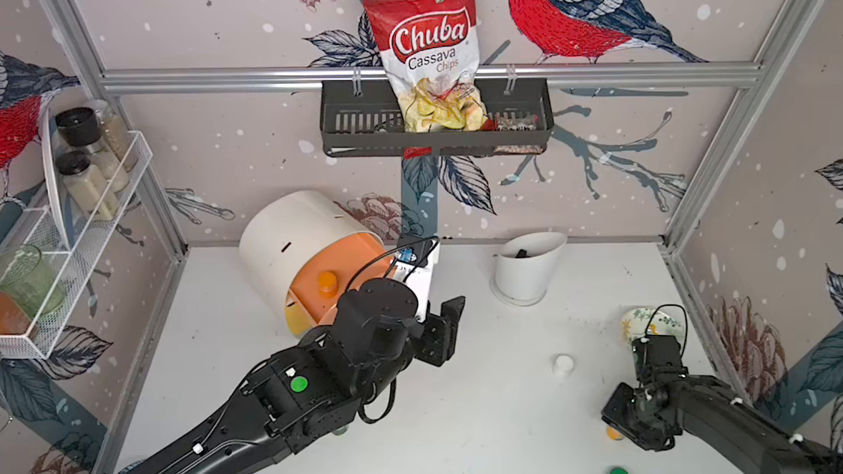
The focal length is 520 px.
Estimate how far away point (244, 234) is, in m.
0.947
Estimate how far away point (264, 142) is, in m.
1.086
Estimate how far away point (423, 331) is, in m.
0.573
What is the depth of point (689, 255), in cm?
125.7
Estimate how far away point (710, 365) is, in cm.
102.8
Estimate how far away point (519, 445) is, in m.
0.927
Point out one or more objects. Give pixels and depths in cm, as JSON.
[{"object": "white ceramic utensil cup", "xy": [522, 266], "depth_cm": 106.2}]
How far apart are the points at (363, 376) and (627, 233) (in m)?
0.985
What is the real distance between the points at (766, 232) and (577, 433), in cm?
50.2
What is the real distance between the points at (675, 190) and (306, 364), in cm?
106.4
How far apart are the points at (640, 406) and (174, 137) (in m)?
0.991
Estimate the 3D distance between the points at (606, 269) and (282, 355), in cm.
89.1
